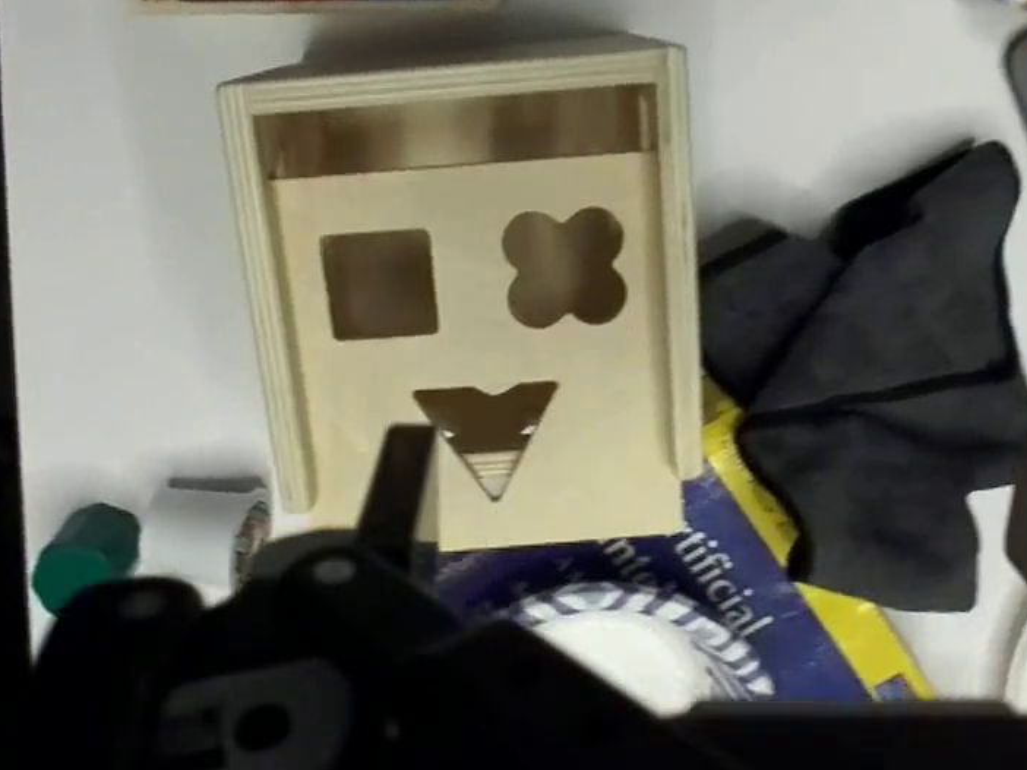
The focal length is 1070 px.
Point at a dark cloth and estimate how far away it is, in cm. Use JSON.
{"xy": [888, 366], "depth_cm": 44.1}
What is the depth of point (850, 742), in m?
0.092
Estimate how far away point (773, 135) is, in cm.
45.8
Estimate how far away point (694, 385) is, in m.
0.343
